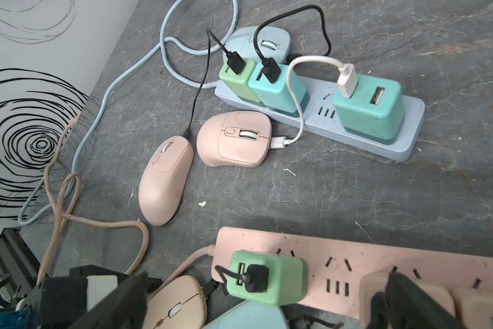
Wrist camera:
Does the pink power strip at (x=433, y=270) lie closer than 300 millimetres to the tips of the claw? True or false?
true
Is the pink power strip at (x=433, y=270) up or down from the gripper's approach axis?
down
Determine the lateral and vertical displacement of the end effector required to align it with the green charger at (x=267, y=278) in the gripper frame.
1 millimetre left, then 48 millimetres down
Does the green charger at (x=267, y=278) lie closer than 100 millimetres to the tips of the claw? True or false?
true
